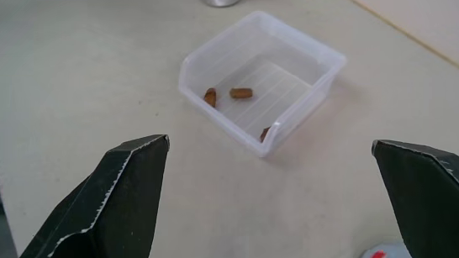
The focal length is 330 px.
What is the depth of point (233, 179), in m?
0.25
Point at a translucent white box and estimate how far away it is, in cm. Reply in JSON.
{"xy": [262, 55], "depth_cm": 33.2}
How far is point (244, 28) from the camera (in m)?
0.31
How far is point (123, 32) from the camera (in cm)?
35.3
